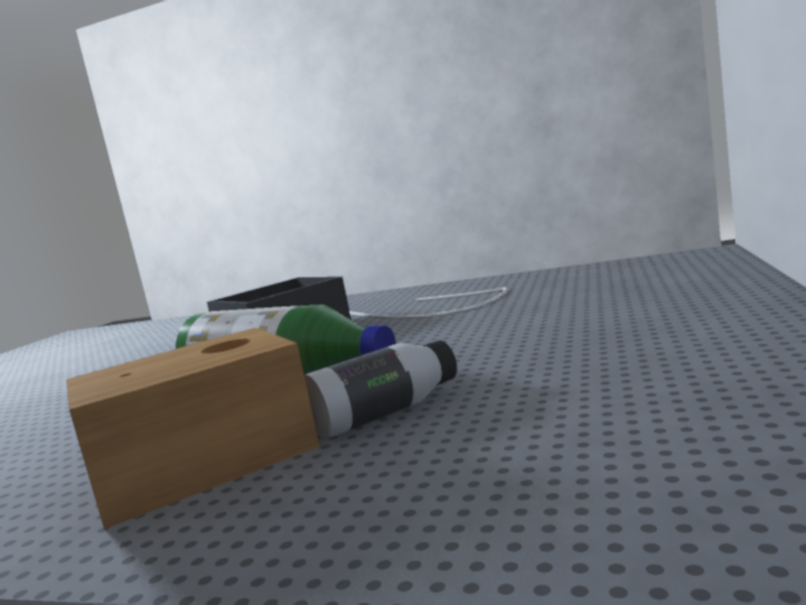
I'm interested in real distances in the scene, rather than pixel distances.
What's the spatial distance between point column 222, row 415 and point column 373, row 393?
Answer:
approximately 93mm
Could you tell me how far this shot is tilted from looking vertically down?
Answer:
approximately 80°
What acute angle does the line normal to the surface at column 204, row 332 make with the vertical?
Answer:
approximately 48°
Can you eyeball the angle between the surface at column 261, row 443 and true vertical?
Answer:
approximately 0°
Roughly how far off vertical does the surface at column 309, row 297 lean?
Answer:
approximately 0°
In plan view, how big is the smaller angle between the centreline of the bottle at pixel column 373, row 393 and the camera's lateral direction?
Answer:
approximately 32°
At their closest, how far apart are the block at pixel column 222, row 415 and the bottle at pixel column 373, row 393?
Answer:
approximately 6mm
